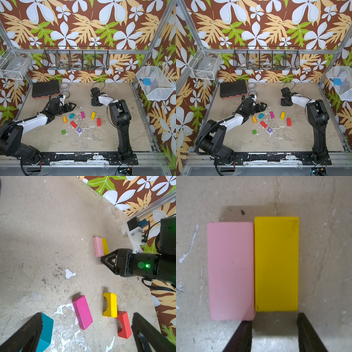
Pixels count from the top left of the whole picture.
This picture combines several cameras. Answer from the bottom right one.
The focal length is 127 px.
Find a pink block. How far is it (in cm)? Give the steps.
Position in the image: (231, 271)
Edge pixels: (208, 271), (253, 271)
Apparent span = 253 - 208 = 45 px
Physical span ≈ 2.9 cm
Depth = focal length * physical span / apparent span = 127 * 2.9 / 45 = 8.2 cm
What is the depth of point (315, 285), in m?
0.10
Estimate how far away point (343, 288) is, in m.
0.10
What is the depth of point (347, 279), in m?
0.10
